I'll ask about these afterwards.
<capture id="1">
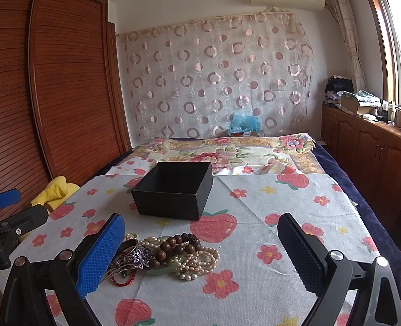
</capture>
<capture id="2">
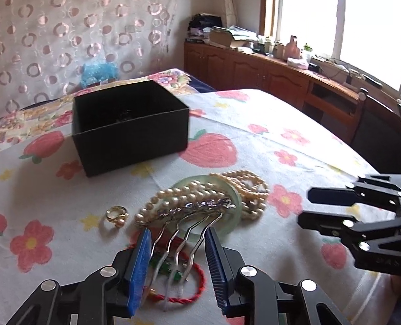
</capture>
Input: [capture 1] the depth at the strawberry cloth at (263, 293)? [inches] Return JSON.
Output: {"value_in": 7.0}
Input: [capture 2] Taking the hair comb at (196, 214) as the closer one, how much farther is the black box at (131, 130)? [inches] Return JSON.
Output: {"value_in": 1.1}
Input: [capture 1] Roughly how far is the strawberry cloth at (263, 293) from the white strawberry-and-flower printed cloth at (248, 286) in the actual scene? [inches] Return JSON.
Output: {"value_in": 0.9}
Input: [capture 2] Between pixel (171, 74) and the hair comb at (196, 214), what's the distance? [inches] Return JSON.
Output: {"value_in": 55.2}
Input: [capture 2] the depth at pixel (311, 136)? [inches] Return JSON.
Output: {"value_in": 12.9}
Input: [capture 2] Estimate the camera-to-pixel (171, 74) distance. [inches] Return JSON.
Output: {"value_in": 54.1}
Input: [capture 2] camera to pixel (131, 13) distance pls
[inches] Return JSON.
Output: {"value_in": 60.9}
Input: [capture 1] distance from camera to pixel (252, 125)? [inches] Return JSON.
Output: {"value_in": 81.7}
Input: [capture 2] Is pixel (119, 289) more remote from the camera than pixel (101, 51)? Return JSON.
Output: {"value": false}
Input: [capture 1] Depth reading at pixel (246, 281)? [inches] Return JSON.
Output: {"value_in": 7.9}
